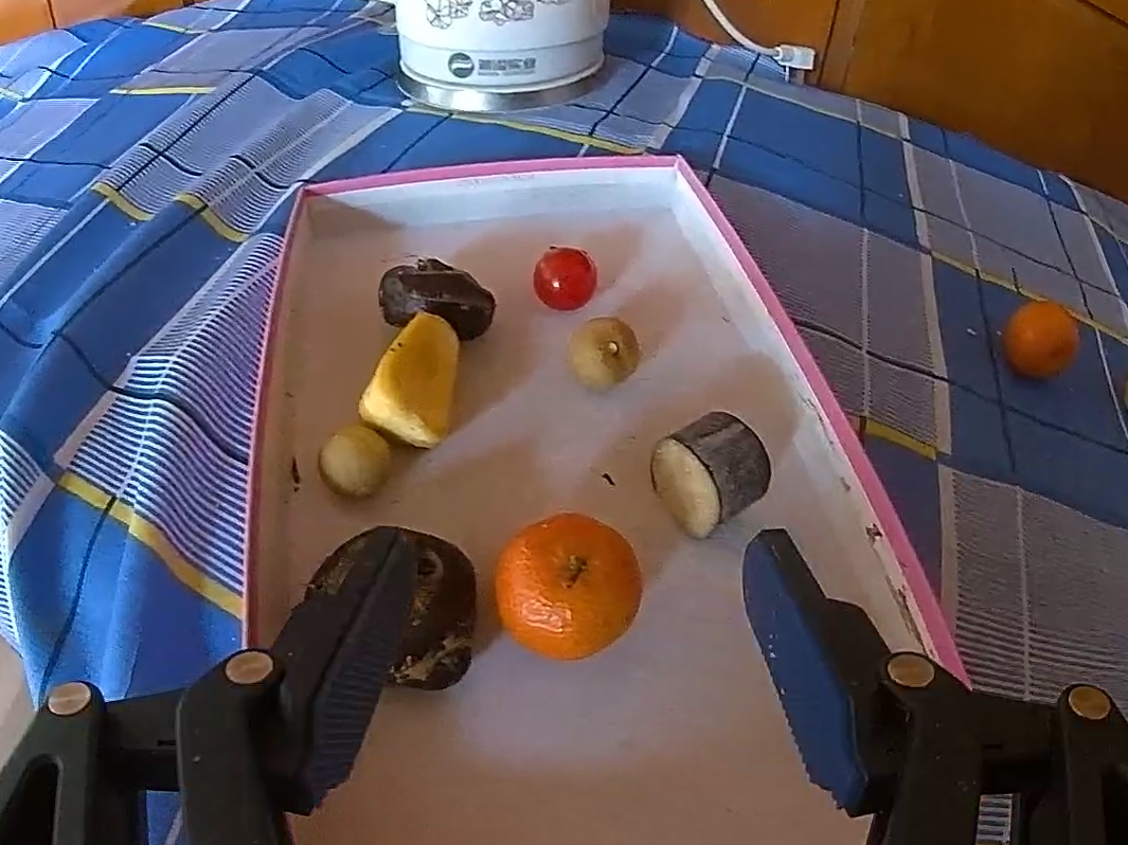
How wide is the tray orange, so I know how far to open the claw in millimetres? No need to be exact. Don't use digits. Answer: thirty-nine millimetres
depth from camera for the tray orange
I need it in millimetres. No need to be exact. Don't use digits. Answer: one hundred fifty-two millimetres
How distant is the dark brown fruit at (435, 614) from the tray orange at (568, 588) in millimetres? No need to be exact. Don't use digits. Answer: thirty-six millimetres
